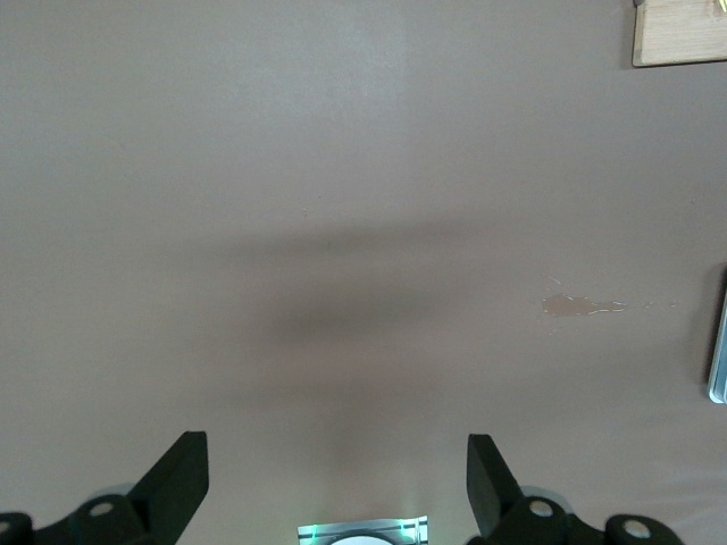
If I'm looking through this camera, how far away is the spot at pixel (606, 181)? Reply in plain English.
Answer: The spot at pixel (606, 181) lies at roughly 20.5 inches from the camera.
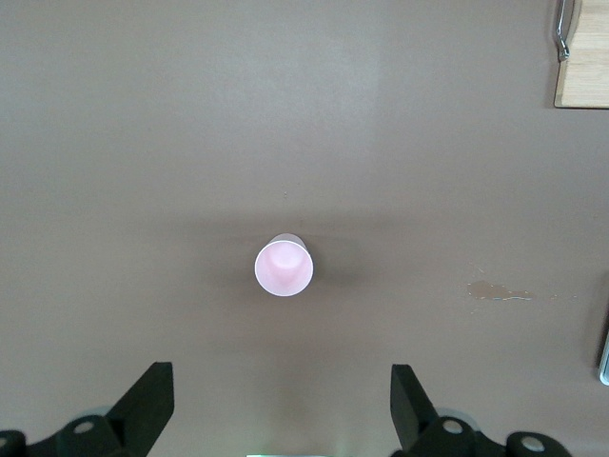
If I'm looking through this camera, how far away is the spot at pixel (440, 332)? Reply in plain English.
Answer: The spot at pixel (440, 332) lies at roughly 23.7 inches from the camera.
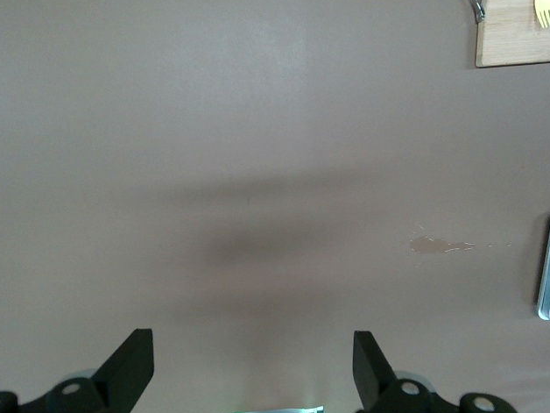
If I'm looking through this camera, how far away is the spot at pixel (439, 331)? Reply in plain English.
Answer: The spot at pixel (439, 331) lies at roughly 24.7 inches from the camera.
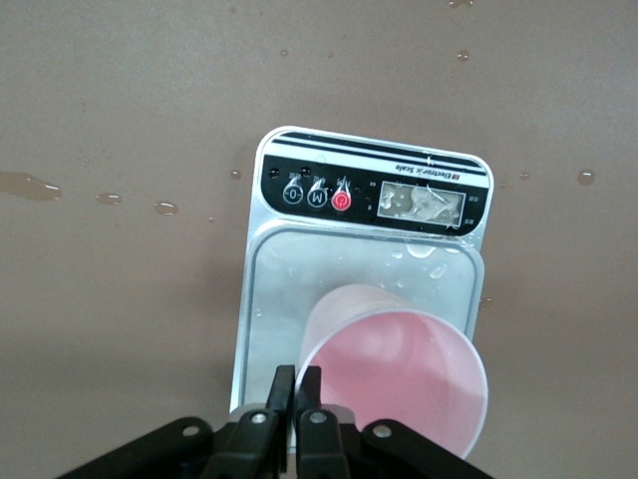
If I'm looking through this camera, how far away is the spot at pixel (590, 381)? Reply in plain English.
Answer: The spot at pixel (590, 381) lies at roughly 12.0 inches from the camera.
